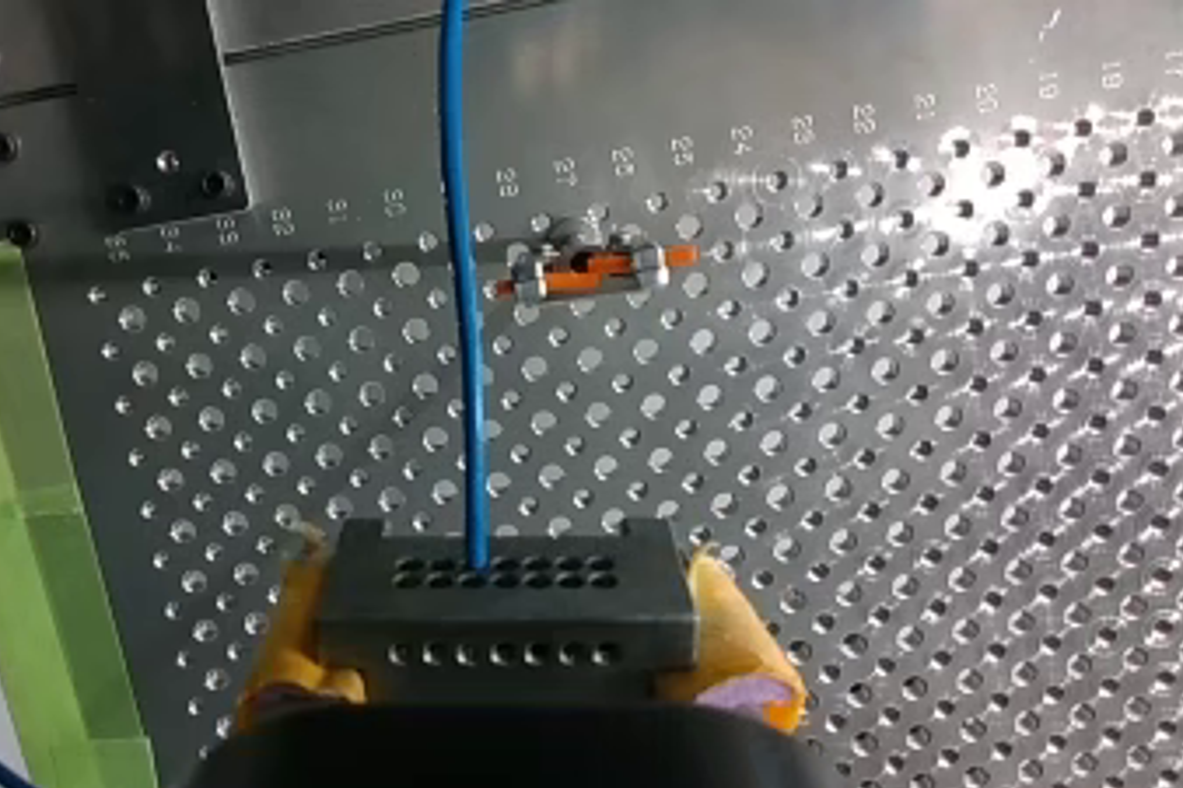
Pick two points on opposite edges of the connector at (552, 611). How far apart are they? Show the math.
Real size: about 4.1 cm
Endpoints: (320, 611), (691, 611)
Size in the image = 691 - 320 = 371 px
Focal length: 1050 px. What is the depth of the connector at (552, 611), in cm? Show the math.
Distance from the camera = focal length * real size / size in the image = 1050 * 4.1 / 371 = 11.6 cm
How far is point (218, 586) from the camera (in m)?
0.40
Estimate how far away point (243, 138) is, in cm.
36.3
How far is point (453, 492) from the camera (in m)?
0.39
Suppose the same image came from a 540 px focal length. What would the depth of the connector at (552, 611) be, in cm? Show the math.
Distance from the camera = focal length * real size / size in the image = 540 * 4.1 / 371 = 6.0 cm
